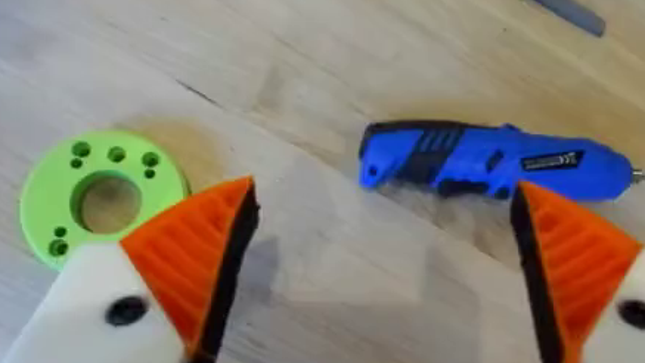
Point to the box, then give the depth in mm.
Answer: not in the image
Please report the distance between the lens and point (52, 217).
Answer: around 318 mm
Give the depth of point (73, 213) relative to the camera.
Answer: around 323 mm
